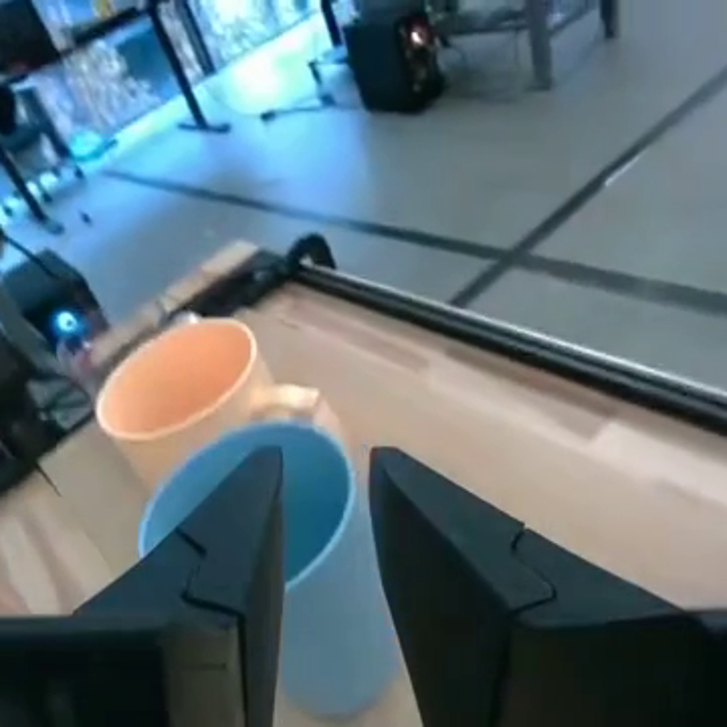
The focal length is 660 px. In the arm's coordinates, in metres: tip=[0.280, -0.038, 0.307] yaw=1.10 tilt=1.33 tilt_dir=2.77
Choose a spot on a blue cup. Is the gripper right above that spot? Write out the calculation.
Blue cup: at (334, 622)
Going straight down, the gripper lands: below the image
Error right in the image ≈ -0.034 m
Error up in the image ≈ 0.043 m
Image right, in the arm's axes = (cos(yaw), sin(yaw)) = (cos(1.10), sin(1.10)) = (0.454, 0.891)
Image up, in the arm's axes = (-sin(yaw), cos(yaw)) = (-0.891, 0.454)
Move = error right × image right + error up × image up = -0.034 × (0.454, 0.891) + 0.043 × (-0.891, 0.454) = (-0.054, -0.011) m
Goal = tip + move = (0.280, -0.038) + (-0.054, -0.011) = (0.226, -0.049) m
Distance to move = √((-0.054)² + (-0.011)²) = 0.055 m
Lined up (within 0.02 m)? 0.055 ≥ 0.02, so no
